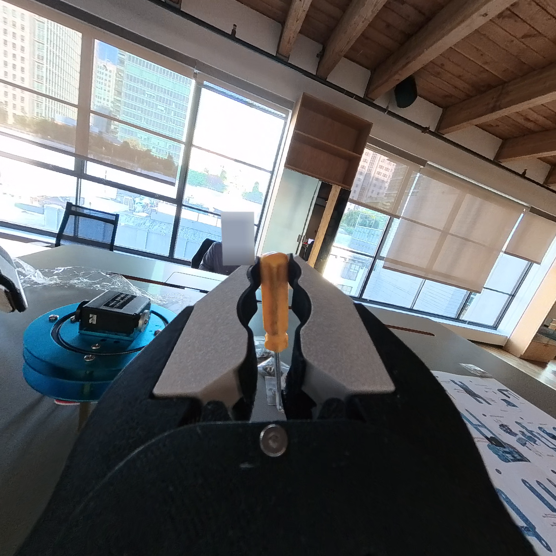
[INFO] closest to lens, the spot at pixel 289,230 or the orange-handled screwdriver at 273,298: The orange-handled screwdriver at 273,298
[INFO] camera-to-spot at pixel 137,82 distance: 2.81 m
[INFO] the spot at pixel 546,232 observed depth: 4.47 m
